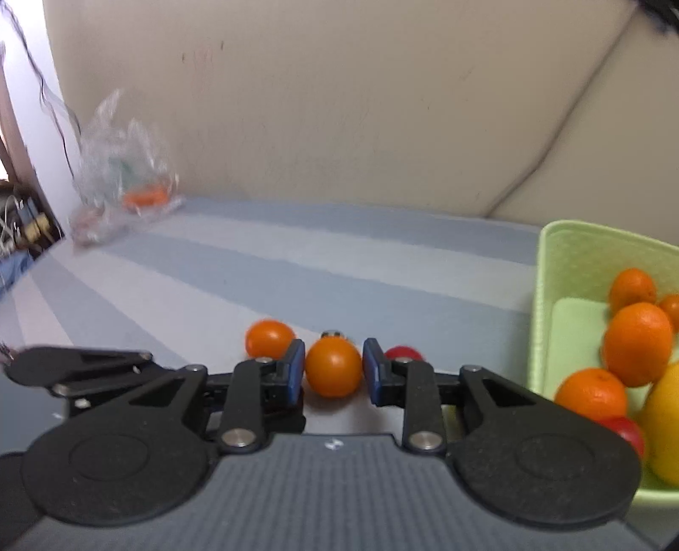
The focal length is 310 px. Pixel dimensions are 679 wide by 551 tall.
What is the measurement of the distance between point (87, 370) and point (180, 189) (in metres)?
0.451

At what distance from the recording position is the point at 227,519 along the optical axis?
35 mm

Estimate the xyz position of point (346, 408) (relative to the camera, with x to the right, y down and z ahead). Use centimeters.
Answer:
(0.9, 7.4, 16.0)

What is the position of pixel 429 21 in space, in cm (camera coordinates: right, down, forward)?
(9.0, -22.7, 20.9)

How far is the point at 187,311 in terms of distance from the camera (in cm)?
25.2

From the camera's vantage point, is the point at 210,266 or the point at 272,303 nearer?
the point at 272,303

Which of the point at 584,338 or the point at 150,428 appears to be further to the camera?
the point at 584,338

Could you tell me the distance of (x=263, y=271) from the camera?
0.924 feet

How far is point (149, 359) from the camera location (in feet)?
0.485

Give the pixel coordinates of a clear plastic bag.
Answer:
(122, 187)

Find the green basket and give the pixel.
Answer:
(547, 271)

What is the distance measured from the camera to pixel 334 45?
0.860 ft

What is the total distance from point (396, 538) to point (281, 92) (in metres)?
0.387

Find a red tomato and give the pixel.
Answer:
[401, 353]

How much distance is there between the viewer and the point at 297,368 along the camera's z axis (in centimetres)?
11.2

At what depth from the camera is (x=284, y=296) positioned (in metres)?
0.247

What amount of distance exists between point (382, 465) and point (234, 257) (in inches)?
11.23

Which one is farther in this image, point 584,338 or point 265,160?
point 265,160

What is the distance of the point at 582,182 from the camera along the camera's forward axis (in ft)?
0.756

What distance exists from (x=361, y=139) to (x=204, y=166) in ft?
0.876
